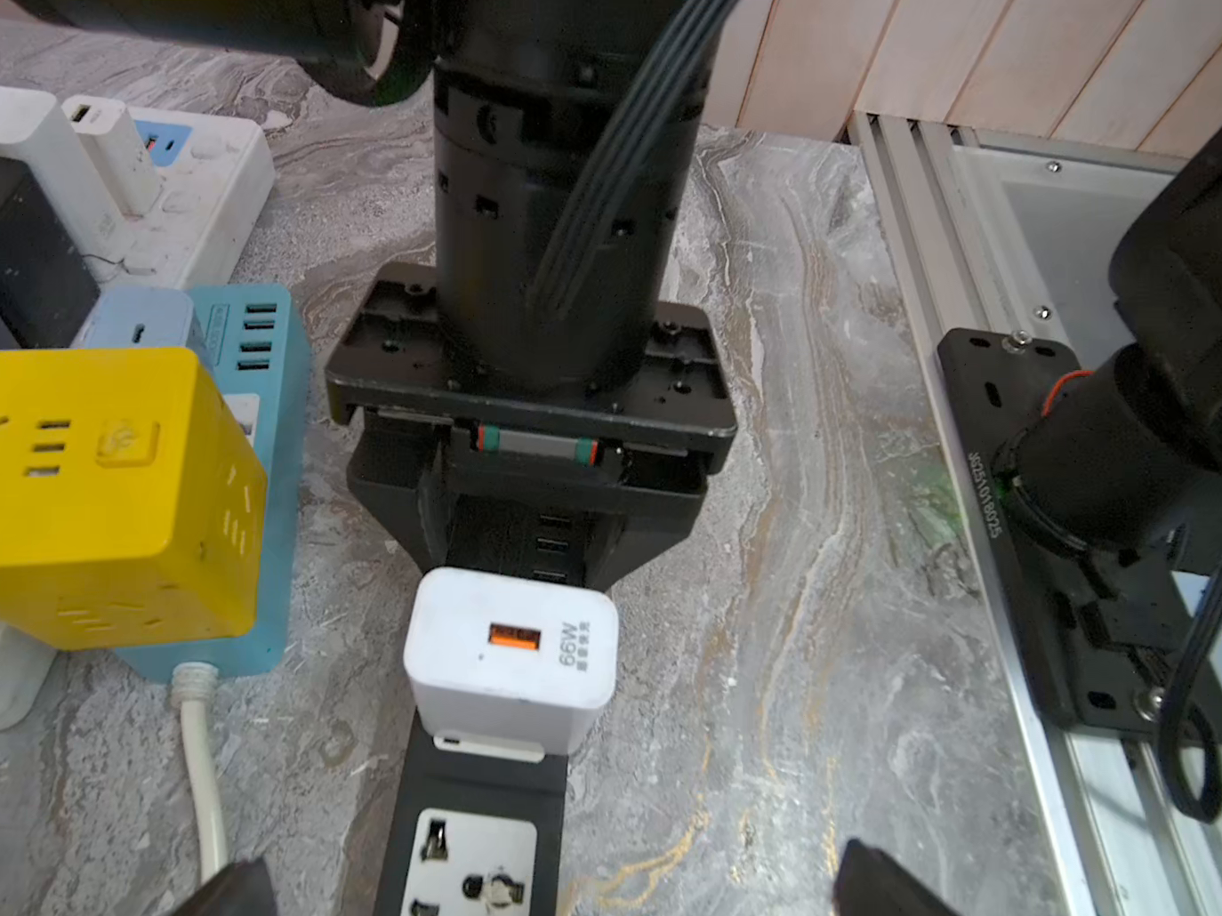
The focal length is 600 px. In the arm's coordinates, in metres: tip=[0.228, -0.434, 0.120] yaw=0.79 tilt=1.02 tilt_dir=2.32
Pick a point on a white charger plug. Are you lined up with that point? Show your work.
White charger plug: pixel (510, 657)
Where the gripper would land if lowered straight down: (538, 900)
Offset right in the picture ≈ -0.008 m
Offset up in the picture ≈ 0.045 m
Picture right, in the arm's axes = (cos(yaw), sin(yaw)) = (cos(0.79), sin(0.79)) = (0.704, 0.710)
Picture up, in the arm's axes = (-sin(yaw), cos(yaw)) = (-0.710, 0.704)
Move = offset right × picture right + offset up × picture up = -0.008 × (0.704, 0.710) + 0.045 × (-0.710, 0.704) = (-0.038, 0.026) m
New position = tip + move = (0.228, -0.434) + (-0.038, 0.026) = (0.190, -0.408) m
Length of the move = √((-0.038)² + 0.026²) = 0.046 m
Lined up (within 0.02 m)? 0.046 ≥ 0.02, so no
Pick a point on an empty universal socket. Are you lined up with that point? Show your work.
Empty universal socket: pixel (463, 889)
Where the gripper would land if lowered straight down: (538, 900)
Offset right in the picture ≈ -0.021 m
Offset up in the picture ≈ 0.003 m
Picture right, in the arm's axes = (cos(yaw), sin(yaw)) = (cos(0.79), sin(0.79)) = (0.704, 0.710)
Picture up, in the arm's axes = (-sin(yaw), cos(yaw)) = (-0.710, 0.704)
Move = offset right × picture right + offset up × picture up = -0.021 × (0.704, 0.710) + 0.003 × (-0.710, 0.704) = (-0.017, -0.013) m
New position = tip + move = (0.228, -0.434) + (-0.017, -0.013) = (0.211, -0.447) m
Length of the move = √((-0.017)² + (-0.013)²) = 0.021 m
Lined up (within 0.02 m)? 0.021 ≥ 0.02, so no
